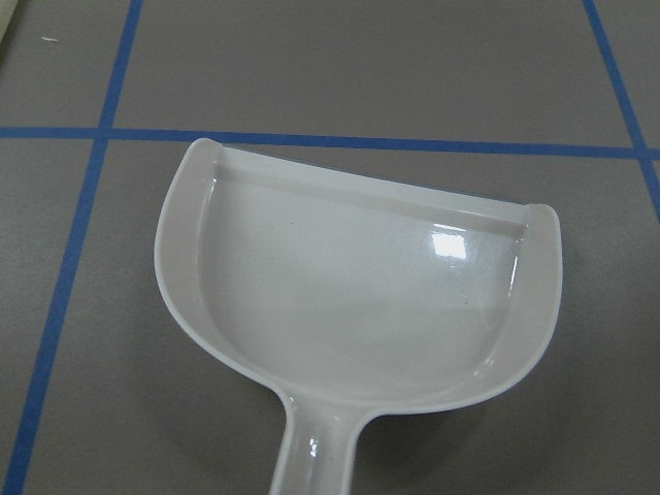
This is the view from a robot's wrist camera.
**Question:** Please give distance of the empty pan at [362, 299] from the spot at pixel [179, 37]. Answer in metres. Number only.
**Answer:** 0.264

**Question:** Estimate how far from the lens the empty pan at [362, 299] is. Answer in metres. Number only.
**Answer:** 0.286

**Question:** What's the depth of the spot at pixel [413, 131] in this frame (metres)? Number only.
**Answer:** 0.351

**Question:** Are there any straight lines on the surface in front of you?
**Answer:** Yes, blue ones.

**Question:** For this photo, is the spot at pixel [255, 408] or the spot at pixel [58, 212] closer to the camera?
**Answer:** spot at pixel [255, 408]

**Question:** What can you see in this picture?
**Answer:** A glossy white, empty, scoop-like object with a handle lies on a grey surface crossed by blue lines.

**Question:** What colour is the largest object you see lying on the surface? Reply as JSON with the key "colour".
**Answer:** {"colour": "white"}

